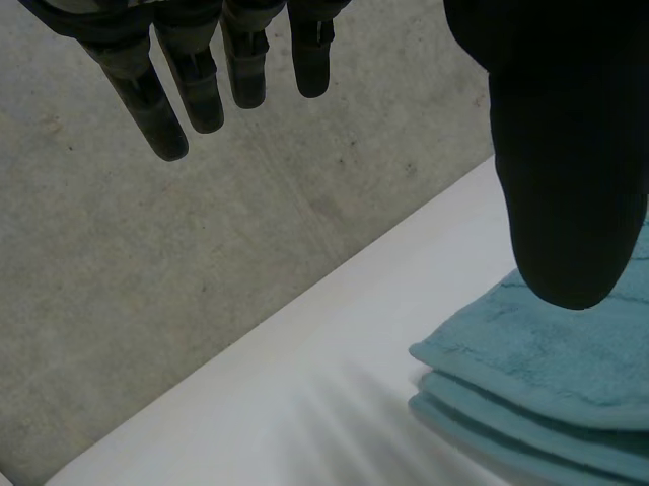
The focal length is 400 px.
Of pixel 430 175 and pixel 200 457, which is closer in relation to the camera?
pixel 200 457

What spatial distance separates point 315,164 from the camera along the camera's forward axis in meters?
0.675

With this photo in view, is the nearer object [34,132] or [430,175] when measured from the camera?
[34,132]

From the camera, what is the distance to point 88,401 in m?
0.582

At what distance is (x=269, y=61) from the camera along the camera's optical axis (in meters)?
0.640

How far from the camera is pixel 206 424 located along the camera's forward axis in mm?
466

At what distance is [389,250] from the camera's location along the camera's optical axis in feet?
2.094

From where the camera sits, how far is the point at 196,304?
0.623 meters

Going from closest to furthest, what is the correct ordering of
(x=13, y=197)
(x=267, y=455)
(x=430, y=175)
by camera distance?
(x=267, y=455) → (x=13, y=197) → (x=430, y=175)

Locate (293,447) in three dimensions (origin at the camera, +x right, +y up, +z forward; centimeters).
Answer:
(-2.9, -18.1, 35.7)

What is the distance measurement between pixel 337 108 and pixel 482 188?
28.0cm

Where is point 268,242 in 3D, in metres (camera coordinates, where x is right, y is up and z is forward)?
(-0.094, 0.006, 0.655)

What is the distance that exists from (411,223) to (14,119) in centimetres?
60.5

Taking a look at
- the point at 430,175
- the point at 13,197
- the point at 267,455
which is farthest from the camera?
the point at 430,175

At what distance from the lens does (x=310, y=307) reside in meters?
0.607

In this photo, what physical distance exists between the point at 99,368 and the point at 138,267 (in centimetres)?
15.8

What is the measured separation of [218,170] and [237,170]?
30mm

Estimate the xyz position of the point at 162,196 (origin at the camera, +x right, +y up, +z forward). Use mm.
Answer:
(-245, 75, 599)

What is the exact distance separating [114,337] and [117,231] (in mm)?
159

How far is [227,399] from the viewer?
0.492 meters

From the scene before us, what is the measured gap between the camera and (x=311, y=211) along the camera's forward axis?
2.221 ft

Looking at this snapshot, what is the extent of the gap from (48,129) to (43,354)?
318 mm
